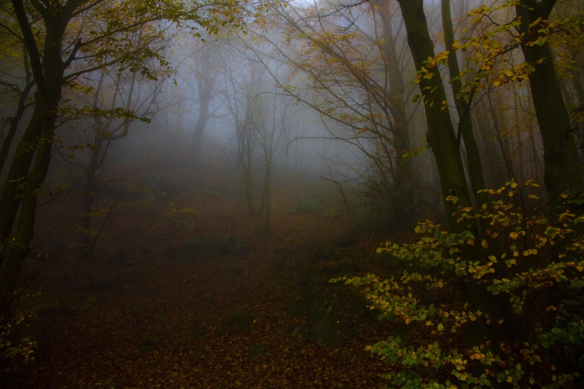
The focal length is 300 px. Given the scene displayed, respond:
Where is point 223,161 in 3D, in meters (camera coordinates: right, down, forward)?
(-4.82, -2.38, 21.65)

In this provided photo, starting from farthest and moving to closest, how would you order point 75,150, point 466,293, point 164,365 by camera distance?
point 75,150, point 164,365, point 466,293

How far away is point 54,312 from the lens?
23.1ft

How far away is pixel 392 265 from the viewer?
733cm

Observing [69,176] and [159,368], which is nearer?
[159,368]

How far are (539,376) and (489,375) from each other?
1.57 feet

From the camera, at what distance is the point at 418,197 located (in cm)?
1202

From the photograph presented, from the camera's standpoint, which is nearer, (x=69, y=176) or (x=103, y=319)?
(x=103, y=319)

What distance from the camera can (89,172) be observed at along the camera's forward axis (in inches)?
421

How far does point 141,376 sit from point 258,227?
9.67 m

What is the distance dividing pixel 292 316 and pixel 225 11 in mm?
7229

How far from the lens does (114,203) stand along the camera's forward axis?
11396 millimetres

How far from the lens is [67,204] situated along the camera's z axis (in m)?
13.9

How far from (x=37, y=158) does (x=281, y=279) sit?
20.8 feet

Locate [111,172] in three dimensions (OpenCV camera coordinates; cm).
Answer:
(-1062, -129, 1800)

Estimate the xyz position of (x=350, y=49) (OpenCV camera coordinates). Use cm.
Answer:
(198, -489, 1026)

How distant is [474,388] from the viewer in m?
2.82

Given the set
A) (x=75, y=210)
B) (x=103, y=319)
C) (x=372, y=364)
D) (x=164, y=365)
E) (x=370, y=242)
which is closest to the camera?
(x=372, y=364)

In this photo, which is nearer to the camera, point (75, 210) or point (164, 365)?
point (164, 365)

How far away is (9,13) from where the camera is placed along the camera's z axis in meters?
6.31

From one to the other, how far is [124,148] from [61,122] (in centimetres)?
1633

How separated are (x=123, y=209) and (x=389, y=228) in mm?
11875

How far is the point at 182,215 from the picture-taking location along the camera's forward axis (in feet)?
47.6
